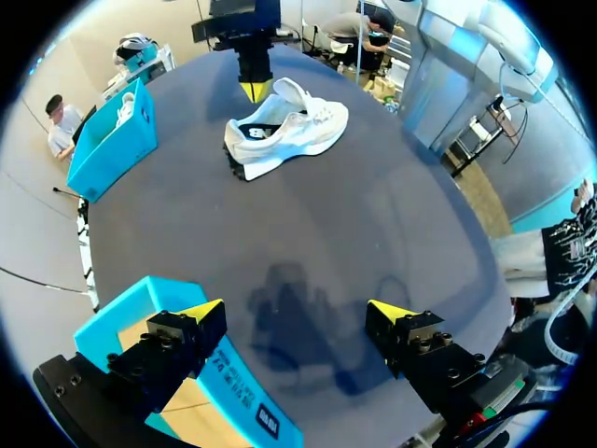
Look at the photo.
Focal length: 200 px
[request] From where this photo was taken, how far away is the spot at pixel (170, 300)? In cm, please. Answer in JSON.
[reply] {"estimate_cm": 20.2}
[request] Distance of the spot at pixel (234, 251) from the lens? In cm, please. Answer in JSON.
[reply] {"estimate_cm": 33.8}
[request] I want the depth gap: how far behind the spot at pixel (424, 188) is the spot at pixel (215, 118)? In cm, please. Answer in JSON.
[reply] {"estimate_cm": 6.0}
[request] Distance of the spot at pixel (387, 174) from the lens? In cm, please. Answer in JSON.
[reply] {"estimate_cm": 39.5}
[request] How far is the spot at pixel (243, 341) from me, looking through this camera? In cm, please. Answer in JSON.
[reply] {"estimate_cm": 29.0}
